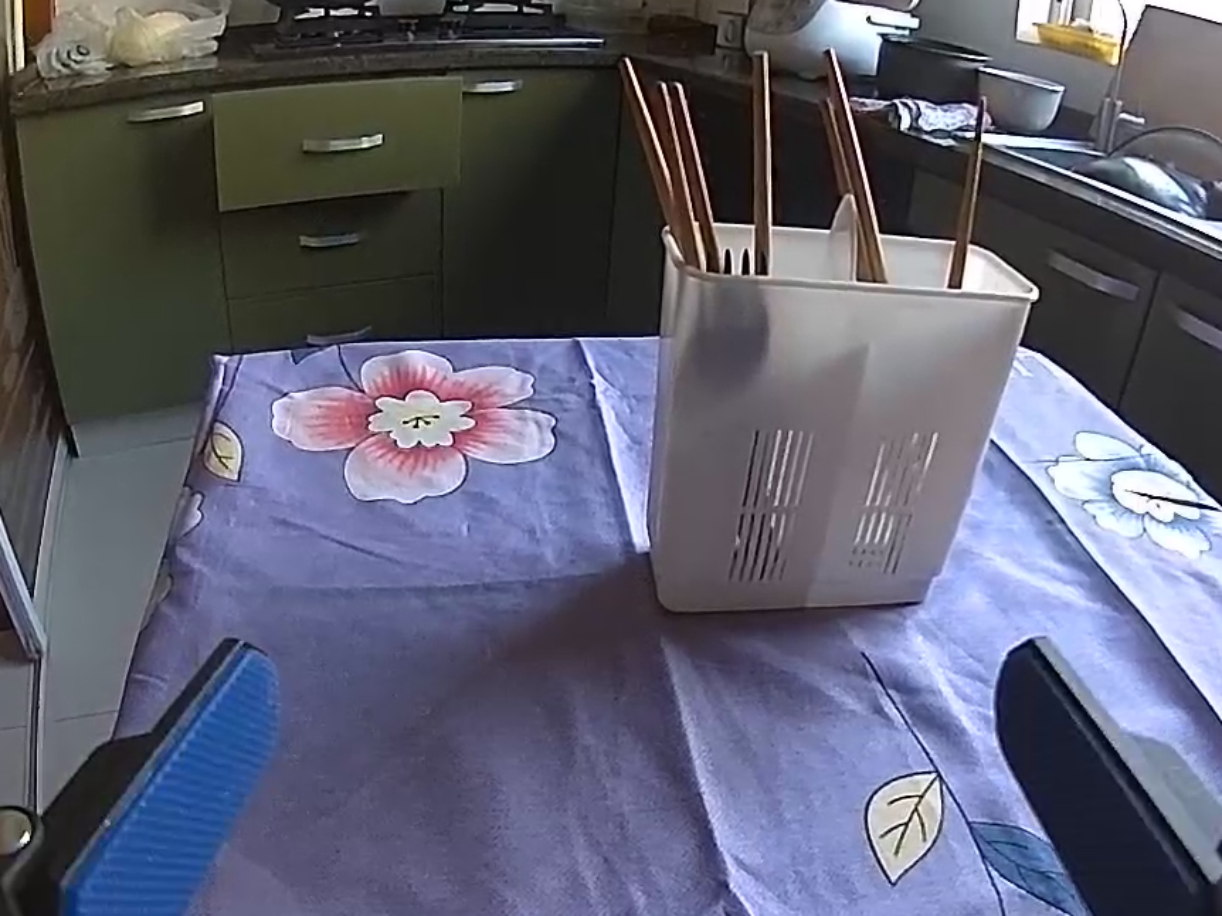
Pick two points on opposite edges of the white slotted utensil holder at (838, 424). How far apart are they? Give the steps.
Real span ≈ 17.3 cm
Opposite edges: (825, 609), (853, 213)
Apparent span = sqrt((853 - 825)^2 + (609 - 213)^2) = 397 px
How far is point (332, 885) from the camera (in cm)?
23.9
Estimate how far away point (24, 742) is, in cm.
97.7
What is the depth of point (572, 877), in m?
0.253
